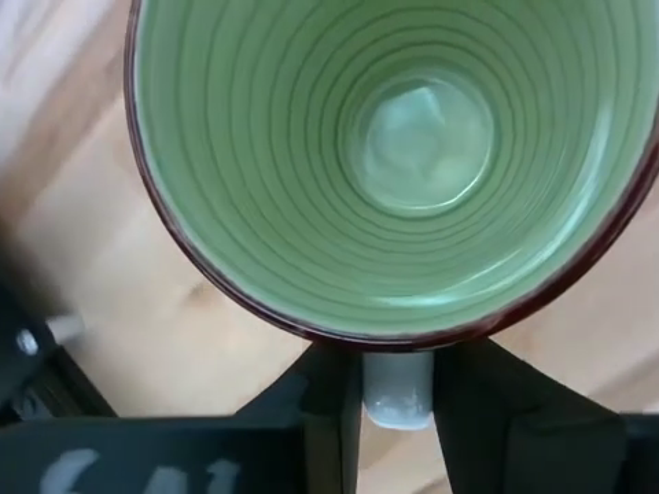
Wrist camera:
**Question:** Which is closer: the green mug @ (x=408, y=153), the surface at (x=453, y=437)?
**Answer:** That's the surface at (x=453, y=437).

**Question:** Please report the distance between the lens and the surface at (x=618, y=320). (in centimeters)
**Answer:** Looks like 15.6cm.

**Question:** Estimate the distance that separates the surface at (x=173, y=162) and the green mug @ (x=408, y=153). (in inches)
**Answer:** roughly 2.8in

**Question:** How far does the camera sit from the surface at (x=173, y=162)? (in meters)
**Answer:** 0.081m, roughly.

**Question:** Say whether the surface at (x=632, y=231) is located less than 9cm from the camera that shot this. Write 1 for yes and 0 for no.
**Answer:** 0

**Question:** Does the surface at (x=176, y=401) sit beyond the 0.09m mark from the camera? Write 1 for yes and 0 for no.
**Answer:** 1

